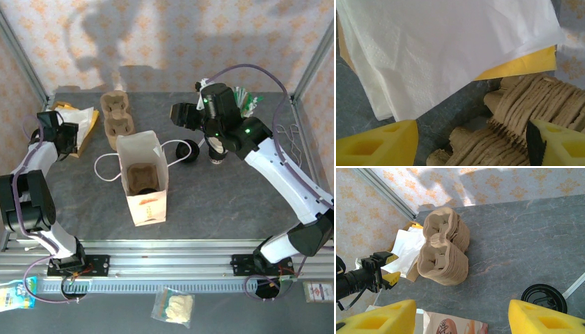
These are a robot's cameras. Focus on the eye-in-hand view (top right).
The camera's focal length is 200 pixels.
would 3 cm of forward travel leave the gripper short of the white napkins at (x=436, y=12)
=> Yes.
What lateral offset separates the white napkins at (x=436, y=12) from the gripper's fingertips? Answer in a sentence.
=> Measured sideways from the fingers, the position of the white napkins at (x=436, y=12) is 22 mm left.
